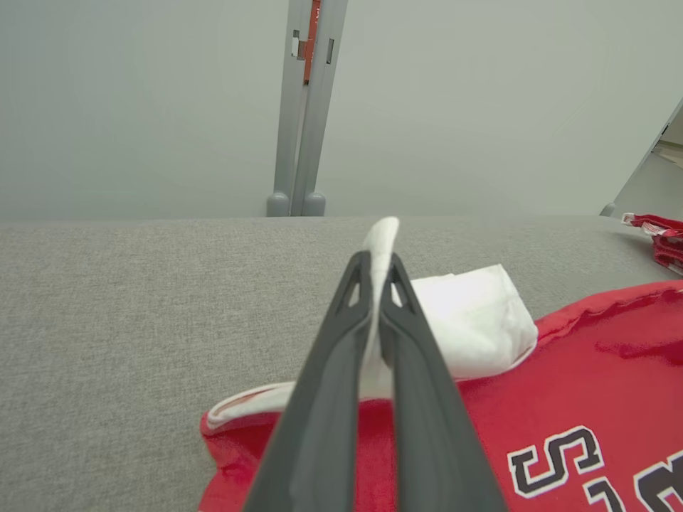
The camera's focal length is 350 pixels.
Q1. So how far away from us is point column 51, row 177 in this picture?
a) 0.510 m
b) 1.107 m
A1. a) 0.510 m

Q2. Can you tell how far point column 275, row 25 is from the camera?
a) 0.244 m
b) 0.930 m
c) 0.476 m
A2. c) 0.476 m

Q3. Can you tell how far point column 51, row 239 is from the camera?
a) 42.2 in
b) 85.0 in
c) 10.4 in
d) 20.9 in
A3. c) 10.4 in

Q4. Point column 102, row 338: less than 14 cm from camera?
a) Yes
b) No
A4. b) No

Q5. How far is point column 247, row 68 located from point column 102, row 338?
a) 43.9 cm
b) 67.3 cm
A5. a) 43.9 cm

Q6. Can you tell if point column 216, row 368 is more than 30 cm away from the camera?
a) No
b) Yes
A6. a) No

